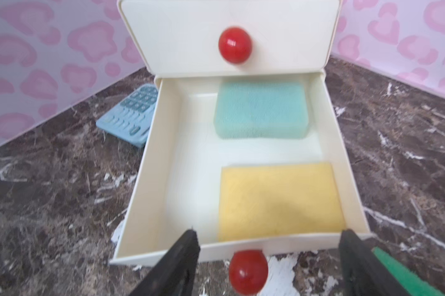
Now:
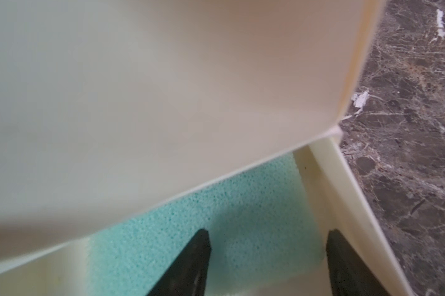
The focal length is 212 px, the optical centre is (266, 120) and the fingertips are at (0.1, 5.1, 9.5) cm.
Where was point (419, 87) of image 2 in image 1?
[371, 113]
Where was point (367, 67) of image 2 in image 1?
[347, 98]
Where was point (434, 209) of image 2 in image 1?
[367, 164]
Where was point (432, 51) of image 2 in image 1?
[382, 99]
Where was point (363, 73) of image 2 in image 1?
[343, 99]
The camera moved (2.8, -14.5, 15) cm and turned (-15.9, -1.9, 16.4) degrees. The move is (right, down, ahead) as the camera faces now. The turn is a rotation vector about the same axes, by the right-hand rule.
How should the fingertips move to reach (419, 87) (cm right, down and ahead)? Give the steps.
Match in image 1: (371, 113)
Lens distortion: small
Corrected for the turn = (371, 113) rotated by (15.9, 1.9, -16.4) degrees = (372, 18)
Disparity in y = 18 − 87 = -69 px
Pixels from centre = 18 − 120 = -102 px
Depth = (focal length × move down − pixels from centre × move ahead) ÷ disparity = (212 × (-14.5) − (-102) × 15) ÷ (-69) = (-3074 − (-1530)) ÷ (-69) = -1544 ÷ (-69) = 22.4 cm
Right of the camera ≈ 16.2 cm
Down from the camera ≈ -3.3 cm
From the fingertips = (right, down, depth) − fingertips = (16.2, -3.3, 22.4) − (0.1, 5.1, 9.5) = (16.1, -8.4, 12.9) cm
Is that point where the fingertips would close? no
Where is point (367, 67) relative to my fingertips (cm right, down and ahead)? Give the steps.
Match in image 1: (347, 98)
Lens distortion: small
Corrected for the turn = (347, 98) rotated by (15.9, 1.9, -16.4) degrees = (343, 9)
Disparity in y = 9 − 67 = -58 px
Pixels from centre = 9 − 120 = -111 px
Depth = (focal length × move down − pixels from centre × move ahead) ÷ disparity = (212 × (-14.5) − (-111) × 15) ÷ (-58) = (-3074 − (-1665)) ÷ (-58) = -1409 ÷ (-58) = 24.3 cm
Right of the camera ≈ 11.6 cm
Down from the camera ≈ -5.8 cm
From the fingertips = (right, down, depth) − fingertips = (11.6, -5.8, 24.3) − (0.1, 5.1, 9.5) = (11.5, -10.9, 14.8) cm
Is that point where the fingertips would close? no
